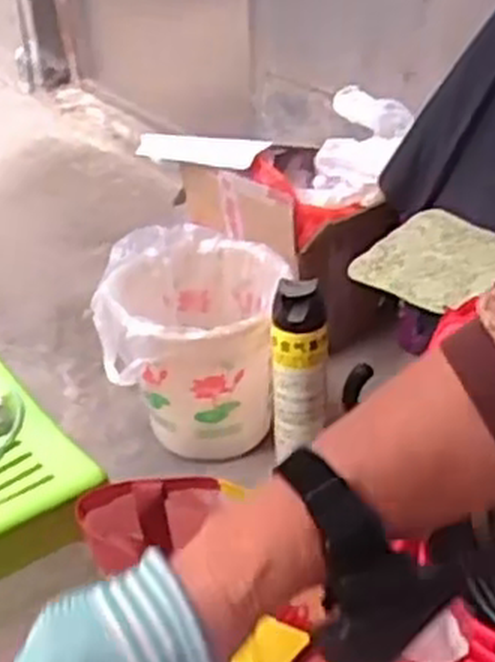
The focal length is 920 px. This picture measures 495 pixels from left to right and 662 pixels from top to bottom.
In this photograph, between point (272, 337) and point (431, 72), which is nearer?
point (272, 337)

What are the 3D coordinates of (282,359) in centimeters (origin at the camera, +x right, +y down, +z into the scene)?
(4.0, 3.3, 106.1)

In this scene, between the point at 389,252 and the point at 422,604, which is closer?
the point at 422,604

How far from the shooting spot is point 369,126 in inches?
50.09

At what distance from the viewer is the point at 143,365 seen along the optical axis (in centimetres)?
109.2

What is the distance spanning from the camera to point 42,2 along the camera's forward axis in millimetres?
1981

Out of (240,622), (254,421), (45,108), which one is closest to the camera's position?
(240,622)

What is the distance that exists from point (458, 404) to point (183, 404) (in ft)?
2.50

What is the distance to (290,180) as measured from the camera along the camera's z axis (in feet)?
4.05

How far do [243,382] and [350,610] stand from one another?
2.435 feet

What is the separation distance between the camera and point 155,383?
114.2cm

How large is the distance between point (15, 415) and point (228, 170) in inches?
20.59

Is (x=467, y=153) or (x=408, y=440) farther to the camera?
(x=467, y=153)

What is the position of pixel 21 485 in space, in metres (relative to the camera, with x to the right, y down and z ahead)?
(-0.199, 0.137, 0.800)

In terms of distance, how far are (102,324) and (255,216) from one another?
0.30 metres

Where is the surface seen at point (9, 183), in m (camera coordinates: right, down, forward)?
(-0.502, -0.310, 1.915)

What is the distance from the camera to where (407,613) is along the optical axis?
42.0 centimetres

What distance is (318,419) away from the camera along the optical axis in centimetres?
108.7

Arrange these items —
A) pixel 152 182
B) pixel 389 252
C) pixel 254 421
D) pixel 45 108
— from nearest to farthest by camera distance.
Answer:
pixel 389 252 < pixel 254 421 < pixel 152 182 < pixel 45 108

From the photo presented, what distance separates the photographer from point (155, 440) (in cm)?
123.2

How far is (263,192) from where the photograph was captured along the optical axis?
123.9cm

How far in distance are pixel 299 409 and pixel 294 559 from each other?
0.68 m

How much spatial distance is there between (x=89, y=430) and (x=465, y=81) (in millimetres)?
660
